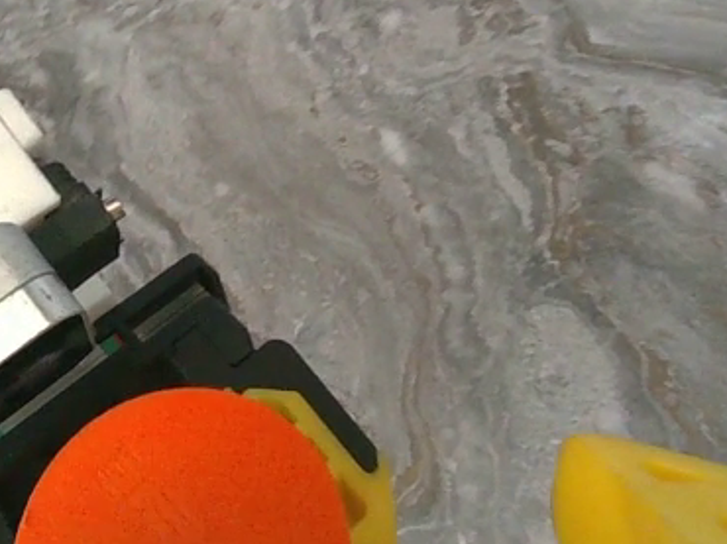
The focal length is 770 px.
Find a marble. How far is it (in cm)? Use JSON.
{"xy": [519, 146], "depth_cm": 45.3}
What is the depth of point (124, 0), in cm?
65.8
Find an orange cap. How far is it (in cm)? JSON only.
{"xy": [183, 535], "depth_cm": 10.7}
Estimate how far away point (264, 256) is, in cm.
46.5
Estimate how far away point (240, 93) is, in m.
0.550
